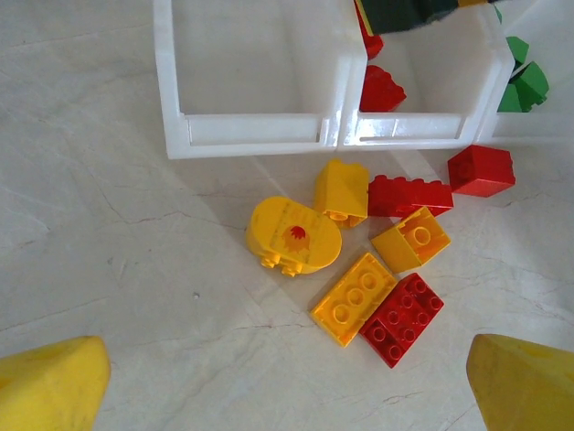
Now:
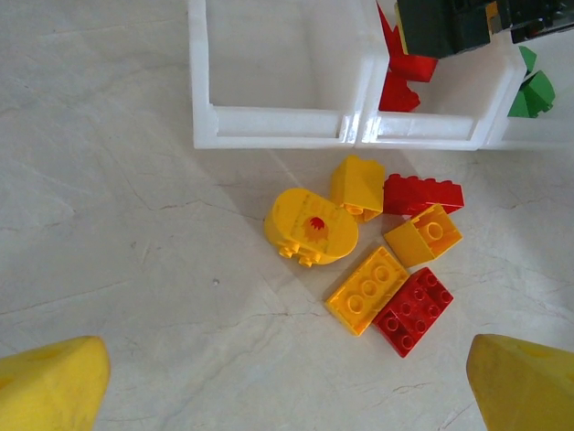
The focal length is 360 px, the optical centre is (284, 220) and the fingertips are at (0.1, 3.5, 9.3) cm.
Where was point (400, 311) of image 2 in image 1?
[387, 320]
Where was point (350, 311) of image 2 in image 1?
[336, 321]
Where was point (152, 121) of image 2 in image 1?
[127, 131]
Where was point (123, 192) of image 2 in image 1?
[99, 207]
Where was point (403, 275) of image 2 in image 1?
[391, 282]
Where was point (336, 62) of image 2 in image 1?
[315, 63]
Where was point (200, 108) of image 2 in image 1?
[171, 118]
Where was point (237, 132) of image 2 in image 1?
[212, 140]
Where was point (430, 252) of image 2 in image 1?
[416, 258]
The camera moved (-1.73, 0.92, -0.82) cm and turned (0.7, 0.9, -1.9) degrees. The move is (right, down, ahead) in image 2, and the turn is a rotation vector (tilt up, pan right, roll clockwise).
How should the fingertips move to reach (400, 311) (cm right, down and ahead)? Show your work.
Same point in image 1: (387, 320)
Lens distortion: small
Without the rotation = (387, 320) rotated by (-0.7, -0.9, 1.9) degrees = (378, 328)
Parallax in x = 378 - 400 = -22 px
Pixels from centre = 378 - 284 = 94 px
Depth = (focal length * move right - pixels from centre * move ahead) / parallax = (360 * (-1.73) - 94 * (-0.82)) / (-22) = (-622.8 - (-77.08)) / (-22) = -545.72 / (-22) = 24.8 cm
Right of the camera = (x - centre x) * depth / focal length = (400 - 284) * 24.8 / 360 = 8.0 cm
Down from the camera = (y - centre y) * depth / focal length = (311 - 220) * 24.8 / 360 = 6.3 cm
Offset = (right, down, depth) - fingertips = (8.0, 6.3, 24.8) - (0.1, 3.5, 9.3) = (7.9, 2.8, 15.5) cm
Would the fingertips close on that exact spot? no
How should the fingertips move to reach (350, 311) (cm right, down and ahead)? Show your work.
Same point in image 1: (336, 321)
Lens distortion: small
Without the rotation = (336, 321) rotated by (-0.7, -0.9, 1.9) degrees = (327, 327)
Parallax in x = 327 - 350 = -23 px
Pixels from centre = 327 - 284 = 43 px
Depth = (focal length * move right - pixels from centre * move ahead) / parallax = (360 * (-1.73) - 43 * (-0.82)) / (-23) = (-622.8 - (-35.26)) / (-23) = -587.54 / (-23) = 25.5 cm
Right of the camera = (x - centre x) * depth / focal length = (350 - 284) * 25.5 / 360 = 4.7 cm
Down from the camera = (y - centre y) * depth / focal length = (311 - 220) * 25.5 / 360 = 6.4 cm
Offset = (right, down, depth) - fingertips = (4.7, 6.4, 25.5) - (0.1, 3.5, 9.3) = (4.6, 2.9, 16.2) cm
Would the fingertips close on that exact spot? no
